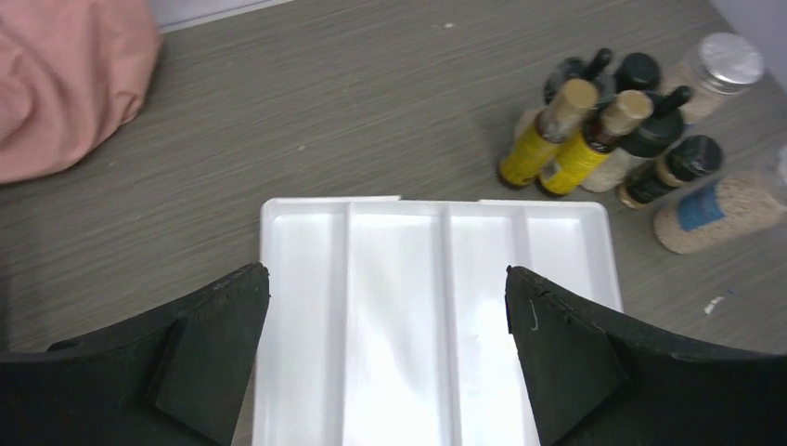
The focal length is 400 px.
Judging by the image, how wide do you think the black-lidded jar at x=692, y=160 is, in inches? around 1.4 in
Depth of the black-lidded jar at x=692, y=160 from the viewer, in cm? around 36.7 cm
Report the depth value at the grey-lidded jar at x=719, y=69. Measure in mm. around 348 mm
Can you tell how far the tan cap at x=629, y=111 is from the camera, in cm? around 32.2 cm
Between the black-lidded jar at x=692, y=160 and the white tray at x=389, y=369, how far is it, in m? around 0.344 m
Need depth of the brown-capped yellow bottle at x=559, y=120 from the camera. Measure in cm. around 34.2 cm
